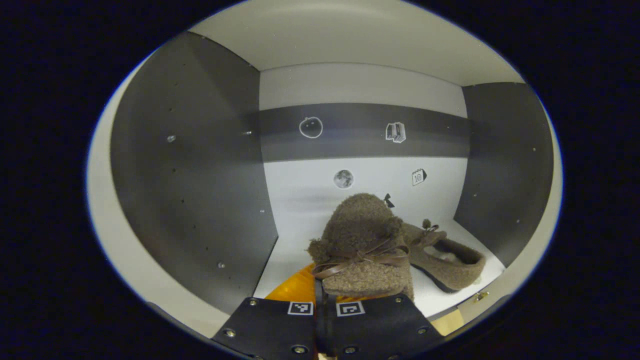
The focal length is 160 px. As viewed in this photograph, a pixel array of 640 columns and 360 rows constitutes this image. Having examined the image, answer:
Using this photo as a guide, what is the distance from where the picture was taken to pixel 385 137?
29.8cm

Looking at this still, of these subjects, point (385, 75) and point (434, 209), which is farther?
point (434, 209)

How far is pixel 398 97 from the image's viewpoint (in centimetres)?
27.0

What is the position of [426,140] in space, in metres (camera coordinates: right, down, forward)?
(0.240, -0.109, 0.295)

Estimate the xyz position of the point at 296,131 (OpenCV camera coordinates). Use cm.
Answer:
(-4.9, -11.4, 29.8)

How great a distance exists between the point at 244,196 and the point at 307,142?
16.6 centimetres

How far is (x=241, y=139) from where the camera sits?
0.763 ft

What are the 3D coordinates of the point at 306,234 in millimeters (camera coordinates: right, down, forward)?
(-36, 144, 370)

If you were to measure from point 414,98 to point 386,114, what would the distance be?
9.5 centimetres

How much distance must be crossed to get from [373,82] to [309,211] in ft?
1.158

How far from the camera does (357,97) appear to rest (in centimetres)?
27.4

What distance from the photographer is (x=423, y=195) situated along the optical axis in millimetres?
337

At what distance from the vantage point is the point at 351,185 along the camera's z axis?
33.2cm

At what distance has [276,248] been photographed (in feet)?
1.093

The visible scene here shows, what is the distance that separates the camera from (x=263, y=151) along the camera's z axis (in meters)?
0.310

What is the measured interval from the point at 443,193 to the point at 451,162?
97 millimetres

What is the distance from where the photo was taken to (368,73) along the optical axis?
0.835ft

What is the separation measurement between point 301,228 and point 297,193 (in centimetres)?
10.4

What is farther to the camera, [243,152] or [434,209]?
[434,209]

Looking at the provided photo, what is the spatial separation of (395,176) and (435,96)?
261 mm
